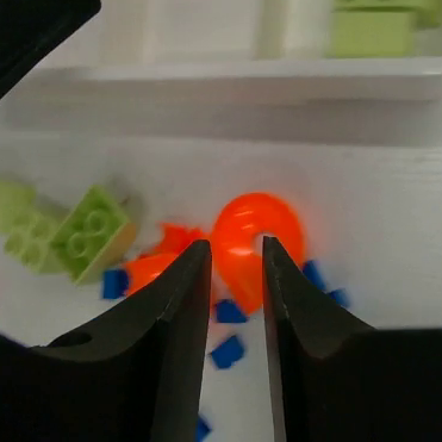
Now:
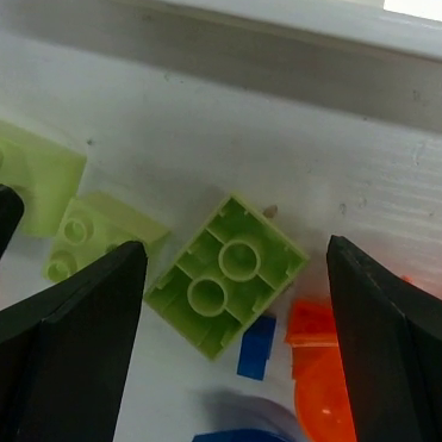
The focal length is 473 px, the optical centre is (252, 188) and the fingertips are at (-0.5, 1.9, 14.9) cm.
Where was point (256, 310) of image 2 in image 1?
[100, 250]
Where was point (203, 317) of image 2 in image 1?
[73, 258]
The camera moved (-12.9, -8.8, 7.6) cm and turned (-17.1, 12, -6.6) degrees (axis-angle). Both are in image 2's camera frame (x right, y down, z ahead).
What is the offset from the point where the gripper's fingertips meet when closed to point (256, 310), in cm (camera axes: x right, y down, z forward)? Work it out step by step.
In image 1: (100, 250)
Lens distortion: small
Corrected for the turn = (100, 250) rotated by (17.1, -12, 6.6) degrees = (-21, 80)
Parallax in x = -21 − 256 = -277 px
Pixels from centre = -21 − 252 = -273 px
Depth = (focal length × move right − pixels from centre × move ahead) ÷ parallax = (473 × (-12.9) − (-273) × 7.6) ÷ (-277) = (-6101.7 − (-2074.8)) ÷ (-277) = -4026.9 ÷ (-277) = 14.5 cm
Right of the camera = (x − centre x) × depth ÷ focal length = (256 − 252) × 14.5 ÷ 473 = 0.1 cm
Down from the camera = (y − centre y) × depth ÷ focal length = (310 − 188) × 14.5 ÷ 473 = 3.7 cm
Offset = (right, down, depth) − fingertips = (0.1, 3.7, 14.5) − (-0.5, 1.9, 14.9) = (0.6, 1.8, -0.4) cm
If I closed now, would that point be between the fingertips? yes
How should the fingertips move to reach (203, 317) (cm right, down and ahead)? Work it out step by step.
In image 1: (73, 258)
Lens distortion: small
Corrected for the turn = (73, 258) rotated by (17.1, -12, 6.6) degrees = (-54, 85)
Parallax in x = -54 − 203 = -257 px
Pixels from centre = -54 − 252 = -306 px
Depth = (focal length × move right − pixels from centre × move ahead) ÷ parallax = (473 × (-12.9) − (-306) × 7.6) ÷ (-257) = (-6101.7 − (-2325.6)) ÷ (-257) = -3776.1 ÷ (-257) = 14.7 cm
Right of the camera = (x − centre x) × depth ÷ focal length = (203 − 252) × 14.7 ÷ 473 = -1.5 cm
Down from the camera = (y − centre y) × depth ÷ focal length = (317 − 188) × 14.7 ÷ 473 = 4.0 cm
Offset = (right, down, depth) − fingertips = (-1.5, 4.0, 14.7) − (-0.5, 1.9, 14.9) = (-1.0, 2.1, -0.2) cm
If I closed now, would that point be between the fingertips? maybe
